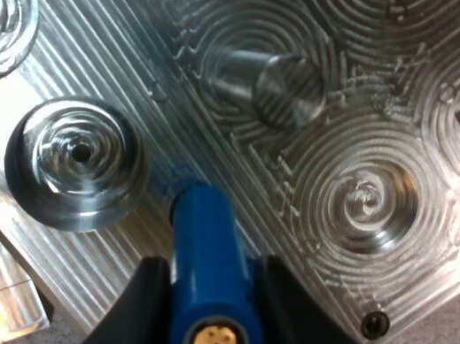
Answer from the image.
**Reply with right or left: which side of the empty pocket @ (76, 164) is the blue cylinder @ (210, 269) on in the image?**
Right

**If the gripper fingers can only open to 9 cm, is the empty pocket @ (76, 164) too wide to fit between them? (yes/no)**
No

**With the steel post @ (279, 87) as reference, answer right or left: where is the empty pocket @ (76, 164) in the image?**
Left

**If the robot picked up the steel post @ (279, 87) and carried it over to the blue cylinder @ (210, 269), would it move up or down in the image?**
Down

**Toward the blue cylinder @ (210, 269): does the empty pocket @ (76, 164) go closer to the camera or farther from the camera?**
Closer

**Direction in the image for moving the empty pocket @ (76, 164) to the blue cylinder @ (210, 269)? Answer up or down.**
Down

